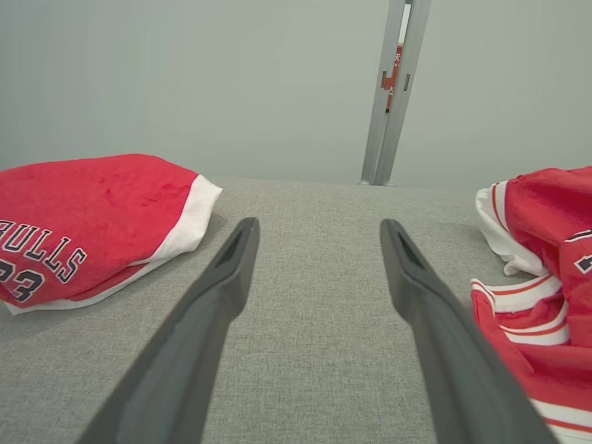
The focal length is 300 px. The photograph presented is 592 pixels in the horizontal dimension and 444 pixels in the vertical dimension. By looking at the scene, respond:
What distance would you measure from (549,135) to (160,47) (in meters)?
0.908

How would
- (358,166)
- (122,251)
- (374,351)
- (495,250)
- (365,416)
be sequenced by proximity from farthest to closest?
1. (358,166)
2. (495,250)
3. (122,251)
4. (374,351)
5. (365,416)

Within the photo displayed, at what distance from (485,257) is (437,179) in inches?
19.74

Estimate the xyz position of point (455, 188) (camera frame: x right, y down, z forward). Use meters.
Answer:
(0.416, -0.088, 0.760)

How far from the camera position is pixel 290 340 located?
21.9cm

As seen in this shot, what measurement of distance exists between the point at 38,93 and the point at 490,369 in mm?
904

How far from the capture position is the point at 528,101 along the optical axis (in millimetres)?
640

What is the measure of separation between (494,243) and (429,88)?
46.6 centimetres

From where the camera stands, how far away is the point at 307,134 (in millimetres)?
694

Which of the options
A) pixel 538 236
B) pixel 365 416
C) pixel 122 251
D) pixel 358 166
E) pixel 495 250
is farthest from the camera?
pixel 358 166

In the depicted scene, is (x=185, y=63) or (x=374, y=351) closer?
(x=374, y=351)

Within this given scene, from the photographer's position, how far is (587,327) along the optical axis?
200 millimetres

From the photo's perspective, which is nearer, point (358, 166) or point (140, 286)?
point (140, 286)

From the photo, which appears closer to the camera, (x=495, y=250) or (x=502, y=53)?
(x=495, y=250)

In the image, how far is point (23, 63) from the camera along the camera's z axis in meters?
0.619

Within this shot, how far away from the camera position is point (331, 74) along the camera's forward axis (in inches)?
24.62

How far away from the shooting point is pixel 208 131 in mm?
696

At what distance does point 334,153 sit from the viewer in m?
0.718

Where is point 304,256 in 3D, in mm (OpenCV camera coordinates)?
(8, 33, 292)

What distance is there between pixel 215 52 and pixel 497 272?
62.9 cm

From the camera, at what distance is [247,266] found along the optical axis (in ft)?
0.295

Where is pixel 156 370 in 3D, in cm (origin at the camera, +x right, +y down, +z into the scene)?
(-2.7, 2.9, 5.9)

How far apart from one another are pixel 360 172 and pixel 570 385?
1.996 ft
